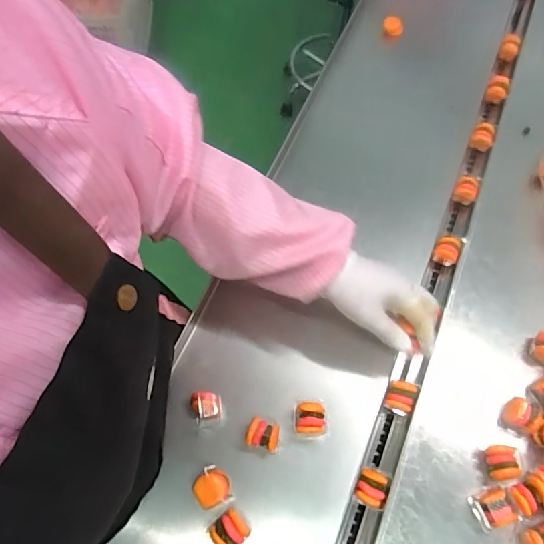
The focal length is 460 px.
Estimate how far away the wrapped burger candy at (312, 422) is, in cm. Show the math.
Endpoints: (310, 401), (310, 438)
Physical size ≈ 3.9 cm
Size in the image = 438 − 401 = 37 px
Distance from the camera = focal length × physical size ÷ size in the image = 460 × 3.9 ÷ 37 = 48.5 cm
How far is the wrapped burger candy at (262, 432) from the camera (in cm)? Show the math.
Endpoints: (245, 432), (279, 441)
Physical size ≈ 3.6 cm
Size in the image = √((279 − 245)² + (441 − 432)²) = 35 px
Distance from the camera = focal length × physical size ÷ size in the image = 460 × 3.6 ÷ 35 = 47.3 cm
